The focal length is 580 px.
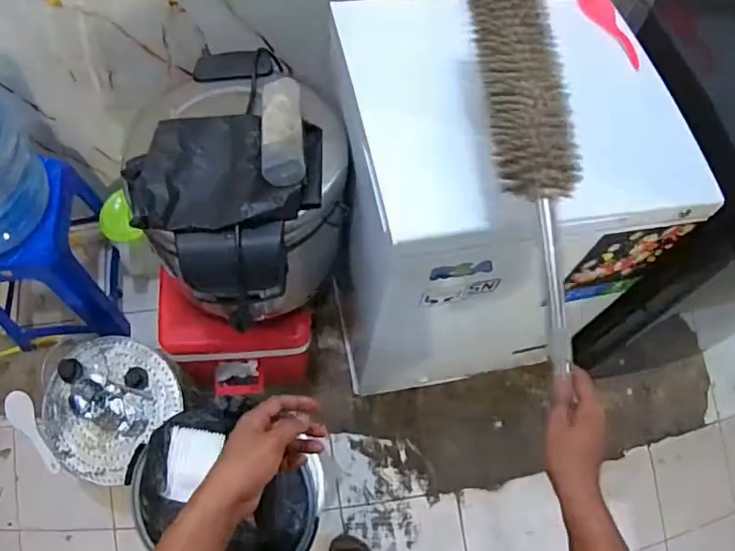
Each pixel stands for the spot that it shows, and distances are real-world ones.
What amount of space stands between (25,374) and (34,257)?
451mm

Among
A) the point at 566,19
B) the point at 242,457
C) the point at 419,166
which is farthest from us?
the point at 566,19

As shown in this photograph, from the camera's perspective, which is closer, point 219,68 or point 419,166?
point 419,166

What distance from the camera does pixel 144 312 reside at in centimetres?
161.9

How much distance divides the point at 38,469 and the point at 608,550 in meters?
1.411

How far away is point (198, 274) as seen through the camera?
0.812m

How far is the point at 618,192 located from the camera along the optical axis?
0.792 metres

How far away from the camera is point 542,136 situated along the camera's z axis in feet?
1.898

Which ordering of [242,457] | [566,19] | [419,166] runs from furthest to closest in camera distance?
[566,19] → [419,166] → [242,457]

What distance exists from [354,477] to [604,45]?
112.3 centimetres

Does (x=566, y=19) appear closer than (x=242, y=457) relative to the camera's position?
No

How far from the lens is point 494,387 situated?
152.4 cm

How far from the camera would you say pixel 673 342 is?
1598mm

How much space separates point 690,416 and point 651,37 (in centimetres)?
113.6

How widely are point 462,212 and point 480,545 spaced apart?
3.019 feet

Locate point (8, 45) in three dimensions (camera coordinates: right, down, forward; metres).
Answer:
(-0.725, -0.480, 0.934)

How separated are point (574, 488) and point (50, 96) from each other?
122.8 cm

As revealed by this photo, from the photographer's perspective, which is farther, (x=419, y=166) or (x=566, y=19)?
(x=566, y=19)

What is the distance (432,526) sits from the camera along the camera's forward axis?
1.333 meters

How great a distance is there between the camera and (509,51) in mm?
587

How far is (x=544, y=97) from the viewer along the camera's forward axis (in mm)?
583

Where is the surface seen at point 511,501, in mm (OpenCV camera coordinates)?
(343, 529, 1249)

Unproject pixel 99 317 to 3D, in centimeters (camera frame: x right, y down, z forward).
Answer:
(-69.3, 10.5, 137.0)
